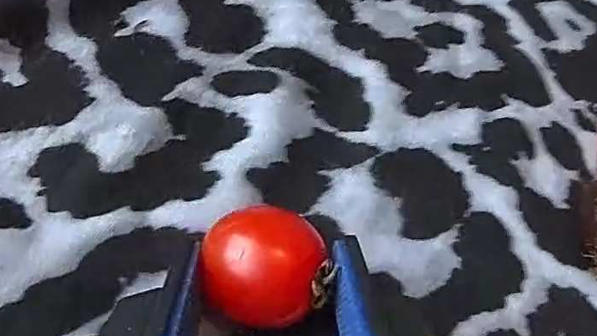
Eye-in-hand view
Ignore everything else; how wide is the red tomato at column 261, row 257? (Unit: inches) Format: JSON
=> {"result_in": 1.0}
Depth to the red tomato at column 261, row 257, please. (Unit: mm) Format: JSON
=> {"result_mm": 109}
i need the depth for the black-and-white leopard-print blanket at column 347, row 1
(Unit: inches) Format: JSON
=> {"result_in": 7.8}
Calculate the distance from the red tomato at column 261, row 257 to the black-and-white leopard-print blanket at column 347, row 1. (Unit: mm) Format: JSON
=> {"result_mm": 120}
